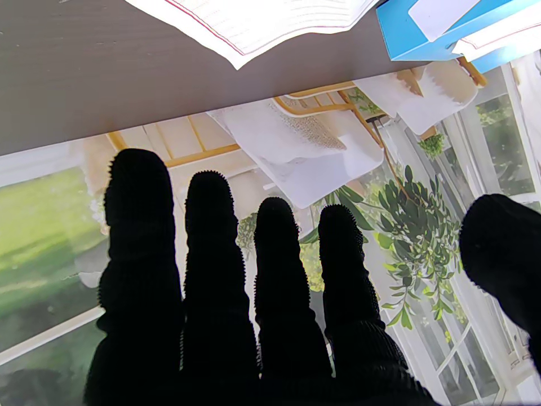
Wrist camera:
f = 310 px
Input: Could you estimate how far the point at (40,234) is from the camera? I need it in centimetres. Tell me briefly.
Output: Roughly 36.4 centimeters from the viewpoint.
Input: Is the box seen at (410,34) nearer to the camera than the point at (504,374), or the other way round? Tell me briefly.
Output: The box seen at (410,34).
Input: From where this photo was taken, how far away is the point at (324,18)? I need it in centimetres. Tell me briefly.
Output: Roughly 27.6 centimeters.
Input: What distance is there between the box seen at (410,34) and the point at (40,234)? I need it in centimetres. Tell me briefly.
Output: About 47.1 centimeters apart.
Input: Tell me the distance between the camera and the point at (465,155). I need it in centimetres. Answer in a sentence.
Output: It's roughly 94.9 centimeters from the lens.
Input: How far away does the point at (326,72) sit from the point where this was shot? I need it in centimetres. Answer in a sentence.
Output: It's about 55.0 centimeters away.
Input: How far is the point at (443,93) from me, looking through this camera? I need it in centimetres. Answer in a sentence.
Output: The point at (443,93) sits about 99.9 centimeters away.
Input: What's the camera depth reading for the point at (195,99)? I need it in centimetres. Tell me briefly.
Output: Maybe 42.0 centimeters.
